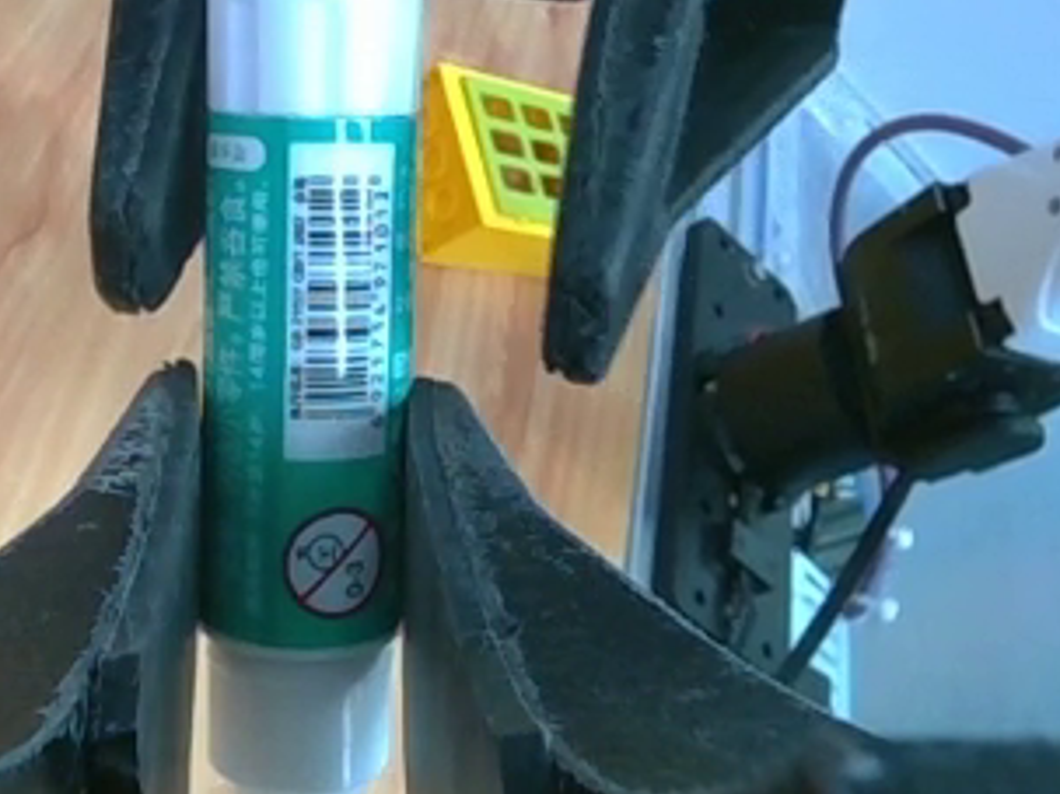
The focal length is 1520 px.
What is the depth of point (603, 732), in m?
0.070
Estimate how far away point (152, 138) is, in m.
0.132
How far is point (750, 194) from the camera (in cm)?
71.9
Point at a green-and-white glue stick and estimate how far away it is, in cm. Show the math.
Position in the image: (313, 36)
Opposite edges: (208, 394), (404, 395)
Apparent size = √((404 − 208)² + (395 − 394)²) = 196 px
Real size ≈ 1.7 cm
Depth = focal length × real size / apparent size = 1520 × 1.7 / 196 = 13.2 cm
